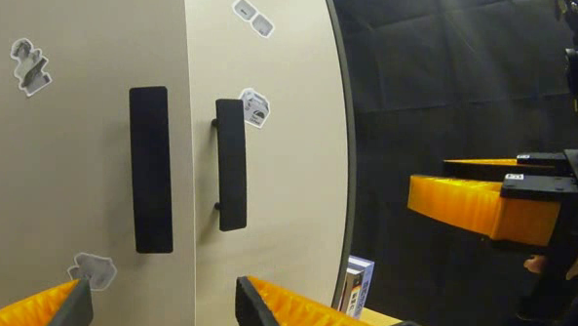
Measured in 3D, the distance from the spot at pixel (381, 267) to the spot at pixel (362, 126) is 66.4 cm.
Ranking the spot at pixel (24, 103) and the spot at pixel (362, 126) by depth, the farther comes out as the spot at pixel (362, 126).
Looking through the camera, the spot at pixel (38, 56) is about 19.1 cm away.
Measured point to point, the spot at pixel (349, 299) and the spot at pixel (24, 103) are 72.9 cm apart.
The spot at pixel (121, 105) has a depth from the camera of 22.0 cm.
